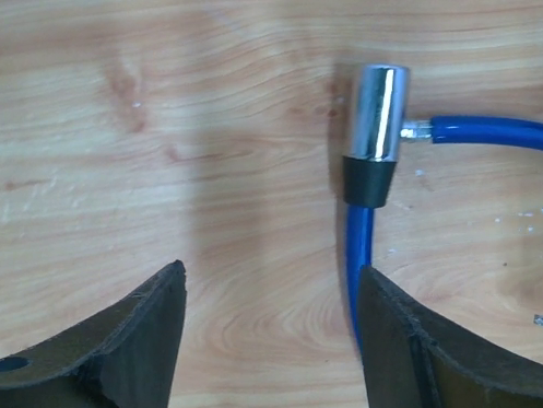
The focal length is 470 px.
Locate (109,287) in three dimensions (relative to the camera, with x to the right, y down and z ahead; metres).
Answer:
(-0.079, 0.041, 0.229)

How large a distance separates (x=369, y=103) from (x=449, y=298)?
0.362 ft

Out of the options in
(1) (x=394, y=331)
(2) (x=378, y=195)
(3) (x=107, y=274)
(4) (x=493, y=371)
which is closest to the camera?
(4) (x=493, y=371)

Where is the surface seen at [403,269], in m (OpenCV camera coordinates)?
(0.066, 0.033, 0.234)

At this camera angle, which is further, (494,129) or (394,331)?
(494,129)

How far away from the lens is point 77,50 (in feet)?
0.689

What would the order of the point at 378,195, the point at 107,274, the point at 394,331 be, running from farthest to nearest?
the point at 107,274, the point at 378,195, the point at 394,331

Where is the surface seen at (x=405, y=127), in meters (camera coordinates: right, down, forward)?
(0.059, -0.033, 0.207)

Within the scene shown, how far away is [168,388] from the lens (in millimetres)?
123

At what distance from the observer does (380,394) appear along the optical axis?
0.366ft

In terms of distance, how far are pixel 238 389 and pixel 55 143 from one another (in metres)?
0.151

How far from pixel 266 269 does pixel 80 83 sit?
12.1 centimetres

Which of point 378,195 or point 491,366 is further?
point 378,195

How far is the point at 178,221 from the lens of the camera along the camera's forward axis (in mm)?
225

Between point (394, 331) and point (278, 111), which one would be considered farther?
point (278, 111)

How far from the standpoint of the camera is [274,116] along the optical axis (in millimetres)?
219

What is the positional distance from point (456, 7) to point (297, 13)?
0.072 metres

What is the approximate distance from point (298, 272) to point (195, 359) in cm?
6.9

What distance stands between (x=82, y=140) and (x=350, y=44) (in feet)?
0.423

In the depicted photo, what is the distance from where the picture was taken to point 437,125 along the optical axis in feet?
0.682

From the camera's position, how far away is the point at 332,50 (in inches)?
8.45

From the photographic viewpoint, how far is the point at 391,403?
0.103 meters

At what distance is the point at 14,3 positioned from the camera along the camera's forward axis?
0.206m
